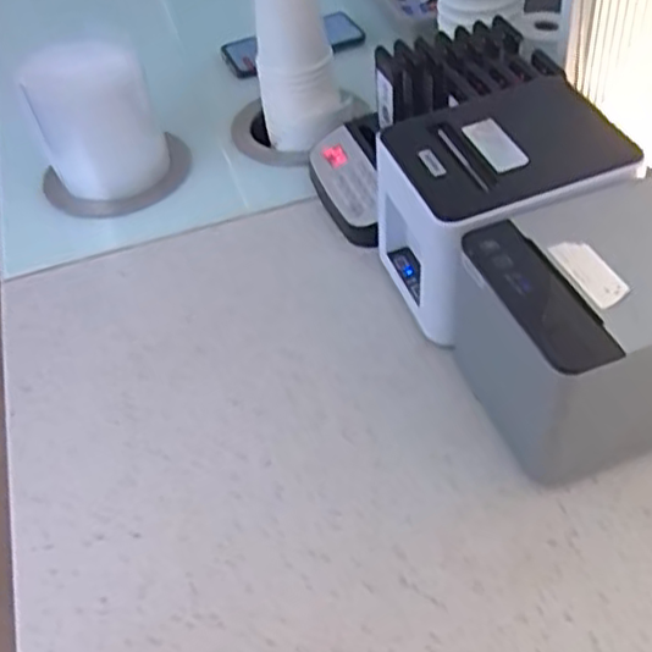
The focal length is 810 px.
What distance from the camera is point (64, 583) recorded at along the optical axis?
1.702ft

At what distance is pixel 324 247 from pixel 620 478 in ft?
1.052

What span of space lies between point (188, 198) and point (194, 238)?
103 mm

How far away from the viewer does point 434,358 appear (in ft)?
2.027

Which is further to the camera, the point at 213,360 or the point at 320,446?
the point at 213,360

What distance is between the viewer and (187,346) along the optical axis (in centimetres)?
64.6

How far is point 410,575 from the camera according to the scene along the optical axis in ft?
1.627

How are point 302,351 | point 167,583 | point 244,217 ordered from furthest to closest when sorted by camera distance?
point 244,217, point 302,351, point 167,583

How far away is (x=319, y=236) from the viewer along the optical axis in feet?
2.390

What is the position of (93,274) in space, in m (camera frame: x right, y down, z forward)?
(-0.210, -0.047, 0.733)

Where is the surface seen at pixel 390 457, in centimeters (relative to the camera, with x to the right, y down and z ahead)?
(4.4, 8.9, 55.0)

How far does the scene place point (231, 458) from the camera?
55.3 cm

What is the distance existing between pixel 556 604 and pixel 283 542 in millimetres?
168

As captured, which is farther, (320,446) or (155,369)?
(155,369)

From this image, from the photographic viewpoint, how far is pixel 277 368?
0.614m

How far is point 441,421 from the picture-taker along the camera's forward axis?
57.4cm

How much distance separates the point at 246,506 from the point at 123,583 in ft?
0.289

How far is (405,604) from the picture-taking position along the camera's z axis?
486mm

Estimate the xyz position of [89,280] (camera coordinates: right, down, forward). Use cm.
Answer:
(-21.2, -4.1, 72.6)

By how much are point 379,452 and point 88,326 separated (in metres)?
0.282

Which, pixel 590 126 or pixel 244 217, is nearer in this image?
pixel 590 126

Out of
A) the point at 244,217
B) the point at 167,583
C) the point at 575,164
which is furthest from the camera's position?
the point at 244,217

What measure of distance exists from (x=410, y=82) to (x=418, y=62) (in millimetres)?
21
